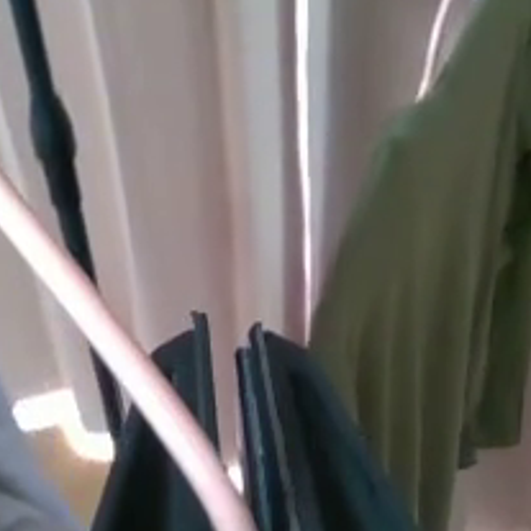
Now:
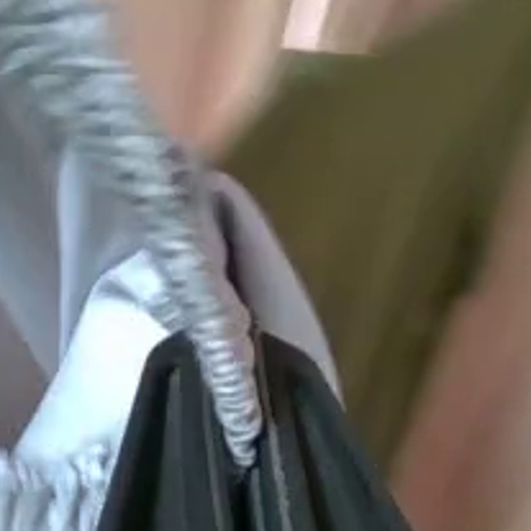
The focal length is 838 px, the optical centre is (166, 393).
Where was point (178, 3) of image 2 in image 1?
[185, 39]
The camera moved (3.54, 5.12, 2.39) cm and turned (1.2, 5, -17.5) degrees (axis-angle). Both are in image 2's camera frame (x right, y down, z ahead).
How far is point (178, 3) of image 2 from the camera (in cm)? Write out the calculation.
Same point in image 1: (185, 39)
Lens distortion: small
Corrected for the turn = (185, 39) rotated by (-1.2, -5, 17.5) degrees = (215, 71)
Parallax in y = 71 - 3 = 68 px
Pixels from centre = 71 - 393 = -322 px
Depth = (focal length · move down - pixels from centre · move ahead) / parallax = (838 · 5.12 - (-322) · 2.39) / 68 = (4290.56 - (-769.58)) / 68 = 5060.14 / 68 = 74.4 cm
